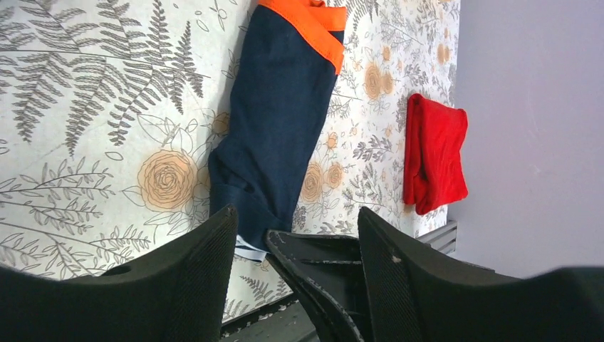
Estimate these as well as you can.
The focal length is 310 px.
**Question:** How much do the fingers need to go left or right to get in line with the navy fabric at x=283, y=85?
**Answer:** 1.4 cm left

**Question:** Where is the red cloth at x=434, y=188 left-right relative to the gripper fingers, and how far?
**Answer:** 20.7 cm right

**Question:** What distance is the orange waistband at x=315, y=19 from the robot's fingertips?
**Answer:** 18.4 cm

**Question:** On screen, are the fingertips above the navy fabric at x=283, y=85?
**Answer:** no

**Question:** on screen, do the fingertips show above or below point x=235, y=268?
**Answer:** above

